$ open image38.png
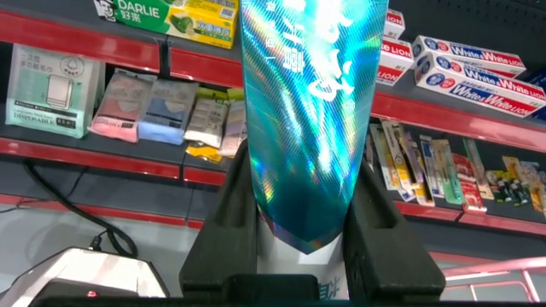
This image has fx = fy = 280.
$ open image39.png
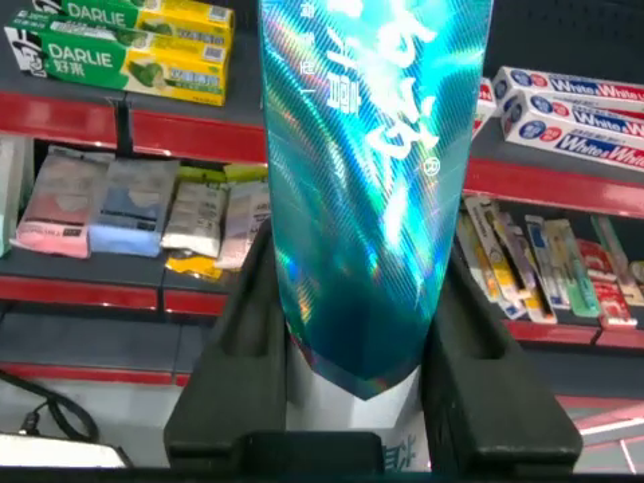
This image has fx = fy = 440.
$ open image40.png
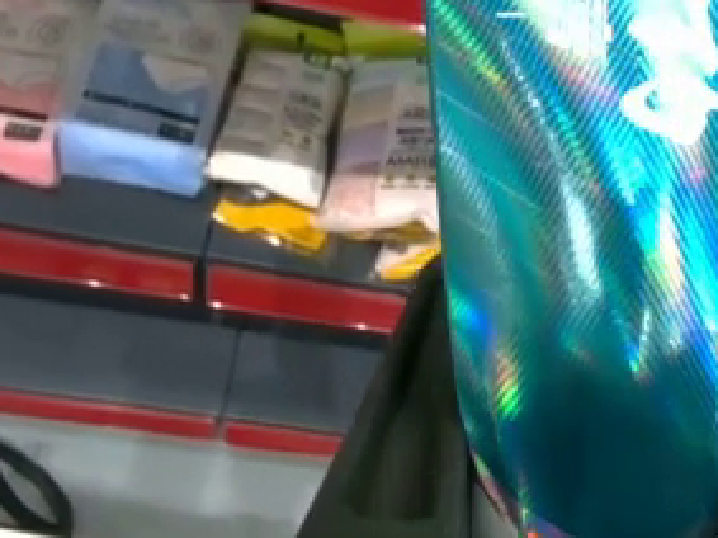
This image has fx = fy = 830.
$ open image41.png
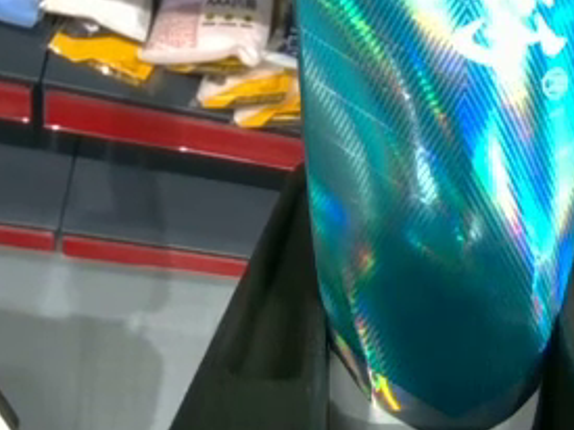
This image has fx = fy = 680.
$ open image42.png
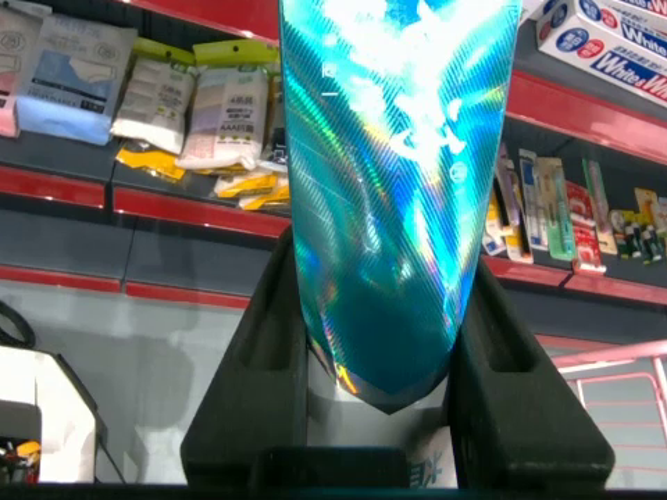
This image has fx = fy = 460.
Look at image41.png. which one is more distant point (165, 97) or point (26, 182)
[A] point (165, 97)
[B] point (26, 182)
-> [B]
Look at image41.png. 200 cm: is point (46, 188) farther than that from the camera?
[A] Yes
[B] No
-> [B]
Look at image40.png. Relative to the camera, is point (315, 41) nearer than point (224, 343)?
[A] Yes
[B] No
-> [A]
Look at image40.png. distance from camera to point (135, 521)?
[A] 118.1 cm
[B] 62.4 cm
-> [A]
